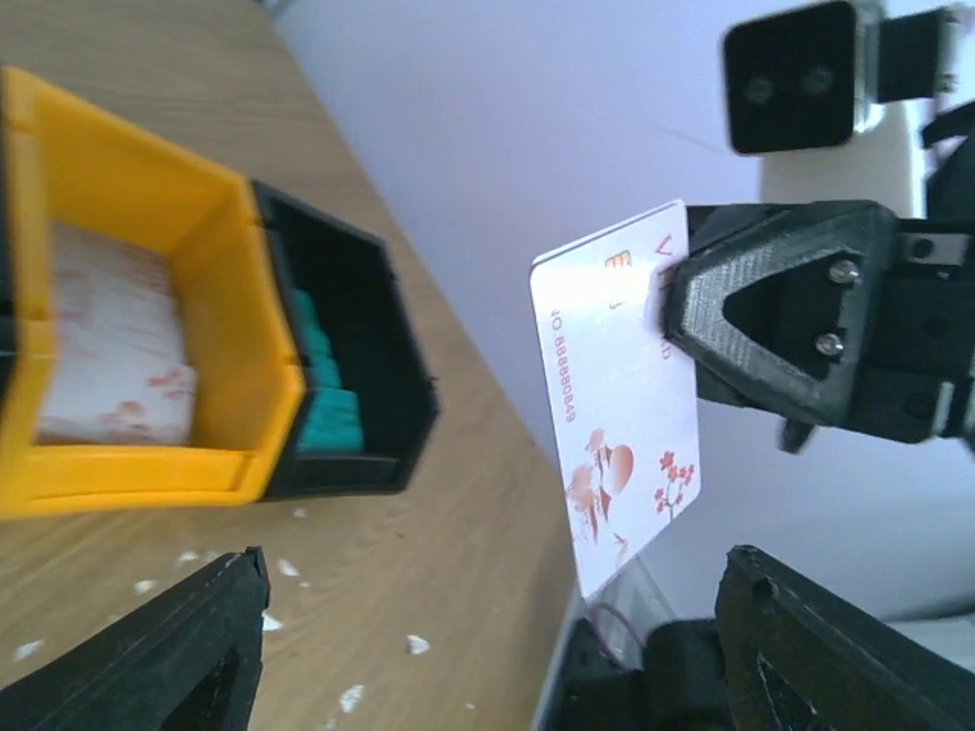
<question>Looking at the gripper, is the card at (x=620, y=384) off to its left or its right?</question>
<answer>right</answer>
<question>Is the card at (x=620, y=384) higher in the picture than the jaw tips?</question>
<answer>Yes.</answer>
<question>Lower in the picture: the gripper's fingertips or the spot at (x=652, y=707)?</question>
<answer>The spot at (x=652, y=707) is lower in the picture.</answer>
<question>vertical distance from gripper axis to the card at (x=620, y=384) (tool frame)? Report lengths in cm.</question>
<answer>Go 0.9 cm up.</answer>
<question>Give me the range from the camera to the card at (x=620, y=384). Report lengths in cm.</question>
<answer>It's roughly 14.1 cm from the lens.</answer>
